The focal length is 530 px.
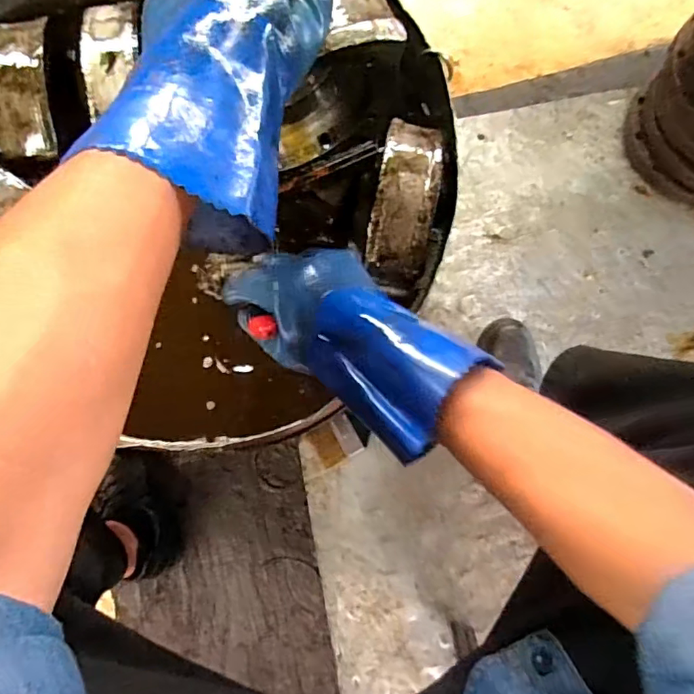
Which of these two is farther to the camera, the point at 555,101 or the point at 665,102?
the point at 555,101

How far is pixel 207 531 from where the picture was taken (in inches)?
33.50

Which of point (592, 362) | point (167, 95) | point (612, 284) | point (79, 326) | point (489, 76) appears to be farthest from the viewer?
point (489, 76)

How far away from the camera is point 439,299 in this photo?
2.972 feet

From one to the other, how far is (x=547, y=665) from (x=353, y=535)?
471mm

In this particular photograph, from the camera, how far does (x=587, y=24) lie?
3.490ft

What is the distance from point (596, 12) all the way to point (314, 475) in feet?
3.545

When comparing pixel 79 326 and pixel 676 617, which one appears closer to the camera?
pixel 79 326

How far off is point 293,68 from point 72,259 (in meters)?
0.184

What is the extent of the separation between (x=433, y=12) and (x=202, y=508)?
106.7 cm

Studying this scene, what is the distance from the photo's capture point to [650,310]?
930 millimetres

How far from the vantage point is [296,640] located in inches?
32.33

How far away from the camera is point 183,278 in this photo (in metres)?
0.577

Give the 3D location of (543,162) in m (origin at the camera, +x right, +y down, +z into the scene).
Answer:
(0.362, -0.339, 0.968)

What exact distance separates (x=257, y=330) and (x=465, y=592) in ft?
2.144

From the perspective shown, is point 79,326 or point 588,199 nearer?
point 79,326

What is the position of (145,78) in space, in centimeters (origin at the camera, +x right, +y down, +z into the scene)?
(-9.7, -12.9, 25.1)

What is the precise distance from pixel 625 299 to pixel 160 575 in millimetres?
912

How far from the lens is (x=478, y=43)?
1.067 m

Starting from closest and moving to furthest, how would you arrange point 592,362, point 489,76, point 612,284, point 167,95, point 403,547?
1. point 167,95
2. point 592,362
3. point 403,547
4. point 612,284
5. point 489,76

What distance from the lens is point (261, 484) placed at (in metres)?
0.851

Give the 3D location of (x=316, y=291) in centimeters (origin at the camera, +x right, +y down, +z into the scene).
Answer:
(-2.2, -4.0, 37.7)

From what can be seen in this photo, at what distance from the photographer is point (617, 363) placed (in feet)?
1.862
